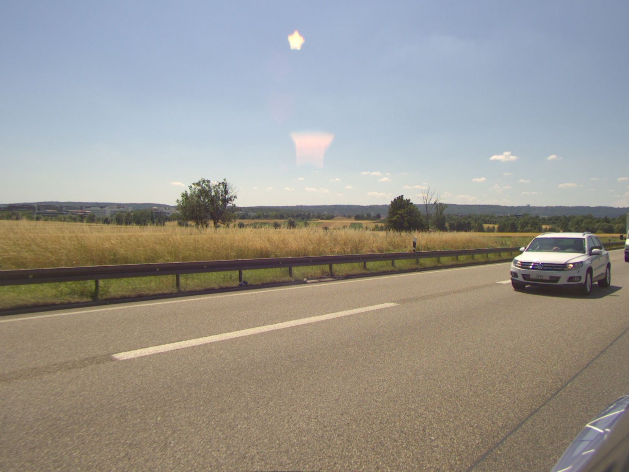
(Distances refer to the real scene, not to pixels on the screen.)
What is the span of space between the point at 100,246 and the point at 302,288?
6.47 meters

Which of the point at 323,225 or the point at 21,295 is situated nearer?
the point at 21,295

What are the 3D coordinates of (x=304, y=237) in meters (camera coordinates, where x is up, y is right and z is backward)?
(-0.09, -0.50, -19.62)

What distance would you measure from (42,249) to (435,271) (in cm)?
1413

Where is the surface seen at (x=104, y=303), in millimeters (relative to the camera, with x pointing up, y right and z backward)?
(-1412, -4587, -8239)

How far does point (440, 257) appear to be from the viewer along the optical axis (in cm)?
2000

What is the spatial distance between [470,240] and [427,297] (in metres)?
22.2

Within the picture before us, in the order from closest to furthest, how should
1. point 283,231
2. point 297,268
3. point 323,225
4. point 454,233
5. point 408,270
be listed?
point 297,268, point 408,270, point 283,231, point 323,225, point 454,233

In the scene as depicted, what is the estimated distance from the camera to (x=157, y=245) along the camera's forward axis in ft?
42.2

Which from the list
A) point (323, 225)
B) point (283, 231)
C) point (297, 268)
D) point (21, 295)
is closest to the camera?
point (21, 295)

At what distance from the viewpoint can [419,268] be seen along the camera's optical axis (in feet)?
56.7

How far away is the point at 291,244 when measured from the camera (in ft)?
57.4

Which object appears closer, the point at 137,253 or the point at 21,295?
the point at 21,295

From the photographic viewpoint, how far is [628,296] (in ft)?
33.4

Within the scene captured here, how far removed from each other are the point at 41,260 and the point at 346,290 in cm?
866

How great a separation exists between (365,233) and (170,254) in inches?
538

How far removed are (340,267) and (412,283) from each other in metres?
3.39

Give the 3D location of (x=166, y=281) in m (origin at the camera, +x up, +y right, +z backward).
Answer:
(-1.17, -3.94, -10.17)

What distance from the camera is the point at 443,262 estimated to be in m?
19.5

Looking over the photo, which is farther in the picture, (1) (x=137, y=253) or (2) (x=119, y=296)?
(1) (x=137, y=253)

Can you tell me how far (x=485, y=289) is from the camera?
11185 mm

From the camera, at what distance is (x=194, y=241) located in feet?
48.0

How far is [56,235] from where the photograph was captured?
11.7 meters
